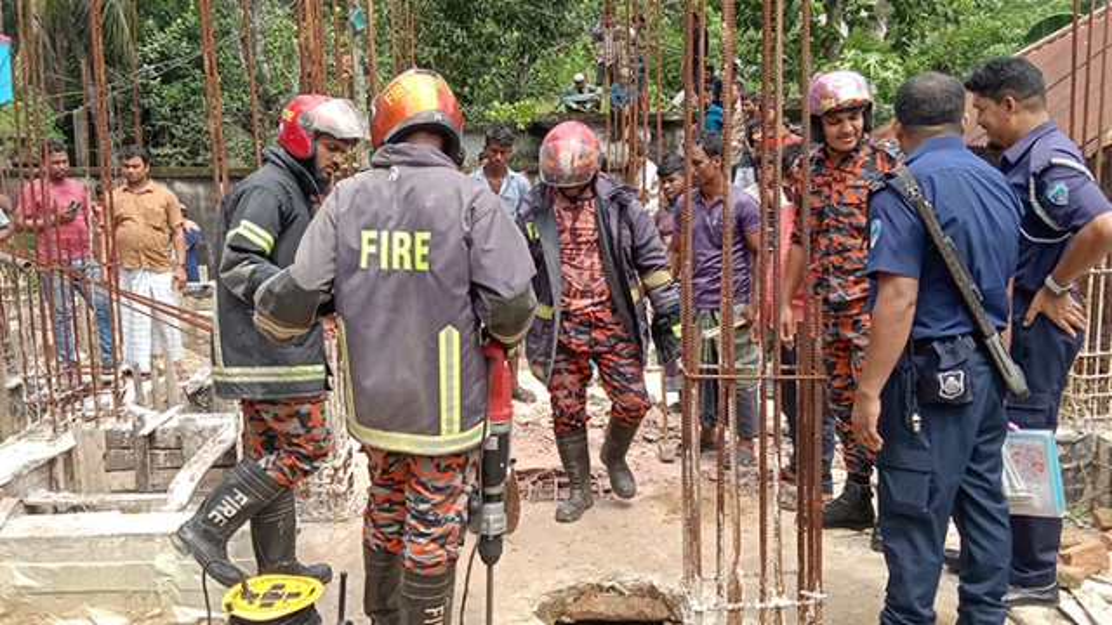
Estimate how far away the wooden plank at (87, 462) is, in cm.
552.3
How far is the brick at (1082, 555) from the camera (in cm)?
396.3
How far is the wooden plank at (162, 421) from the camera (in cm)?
576.6
